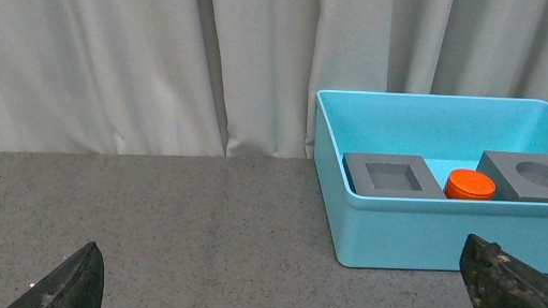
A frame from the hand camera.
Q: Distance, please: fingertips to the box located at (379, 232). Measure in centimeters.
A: 34.2cm
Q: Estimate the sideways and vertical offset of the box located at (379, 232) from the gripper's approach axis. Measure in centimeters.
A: right: 12.9cm; down: 19.1cm
